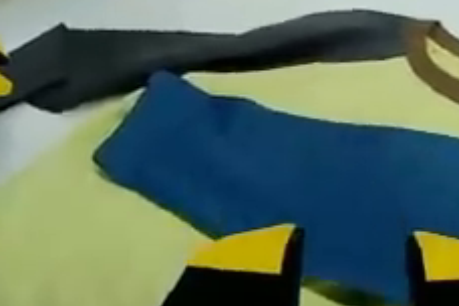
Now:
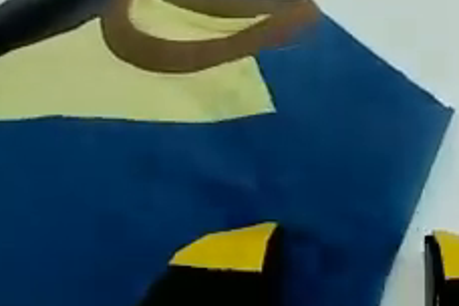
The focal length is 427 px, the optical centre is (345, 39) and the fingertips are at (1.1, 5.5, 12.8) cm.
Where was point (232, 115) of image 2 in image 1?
out of view
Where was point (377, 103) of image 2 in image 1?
out of view
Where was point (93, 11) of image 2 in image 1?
[397, 50]
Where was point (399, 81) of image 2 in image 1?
out of view
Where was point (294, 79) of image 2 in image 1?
out of view
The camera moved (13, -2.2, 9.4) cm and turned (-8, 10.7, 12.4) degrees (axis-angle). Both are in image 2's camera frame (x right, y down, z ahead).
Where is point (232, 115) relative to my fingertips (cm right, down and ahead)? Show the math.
In image 1: out of view, so can't triangulate
Depth ~ 17.0 cm
Right of the camera ~ -4.7 cm
Down from the camera ~ 3.2 cm
Offset = (right, down, depth) - fingertips = (-4.7, 3.2, 17.0) - (1.1, 5.5, 12.8) = (-5.8, -2.3, 4.2) cm
Between the fingers? no
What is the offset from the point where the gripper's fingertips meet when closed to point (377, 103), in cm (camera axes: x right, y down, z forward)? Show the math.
In image 1: out of view, so can't triangulate
Depth ~ 17.0 cm
Right of the camera = (x - centre x) * depth / focal length = (377 - 345) * 17.0 / 427 = 1.3 cm
Down from the camera = (y - centre y) * depth / focal length = (103 - 39) * 17.0 / 427 = 2.5 cm
Offset = (right, down, depth) - fingertips = (1.3, 2.5, 17.0) - (1.1, 5.5, 12.8) = (0.2, -3.0, 4.2) cm
Between the fingers? no
